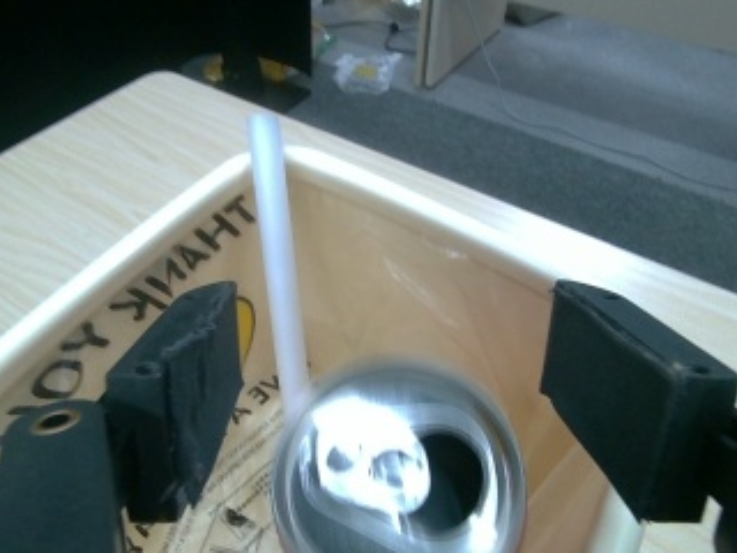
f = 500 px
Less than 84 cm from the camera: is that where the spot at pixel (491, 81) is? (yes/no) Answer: No
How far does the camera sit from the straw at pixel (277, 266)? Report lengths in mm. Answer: 164 mm
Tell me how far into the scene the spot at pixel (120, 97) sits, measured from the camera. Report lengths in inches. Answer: 18.8 in
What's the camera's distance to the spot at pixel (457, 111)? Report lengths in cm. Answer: 160.3 cm
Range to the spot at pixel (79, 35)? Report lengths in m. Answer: 1.147 m
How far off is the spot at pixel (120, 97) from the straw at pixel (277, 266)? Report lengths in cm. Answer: 41.6 cm
